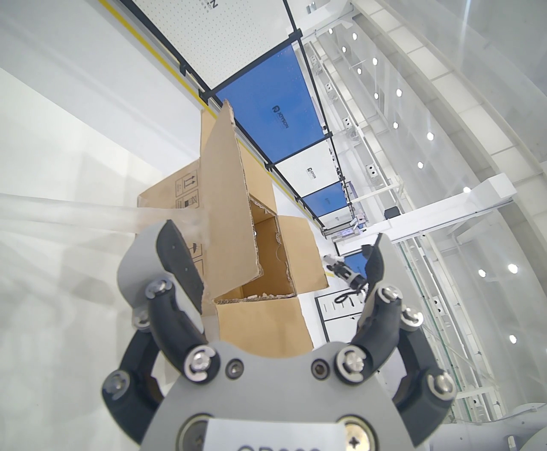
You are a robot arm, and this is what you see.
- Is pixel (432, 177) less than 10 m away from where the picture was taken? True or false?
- True
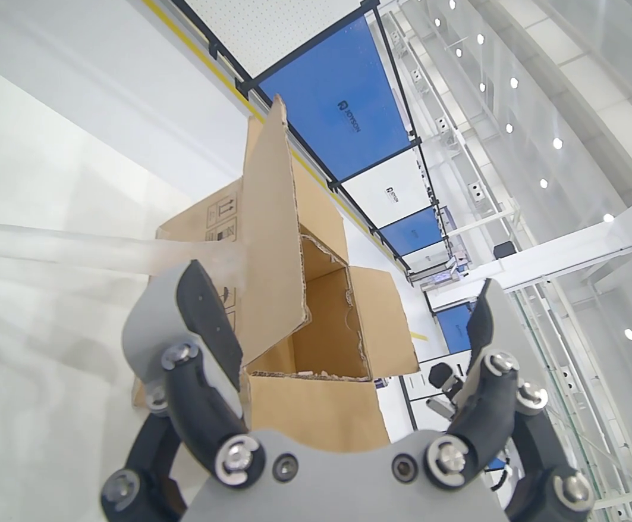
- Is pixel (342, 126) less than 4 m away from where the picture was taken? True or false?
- True
